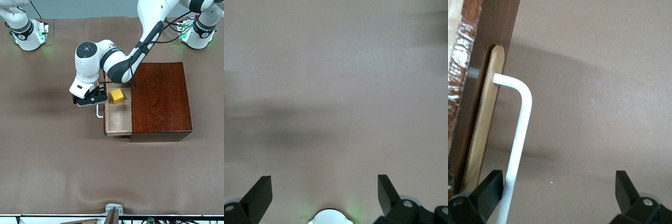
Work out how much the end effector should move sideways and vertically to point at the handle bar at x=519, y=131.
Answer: left by 2.8 centimetres, up by 4.8 centimetres
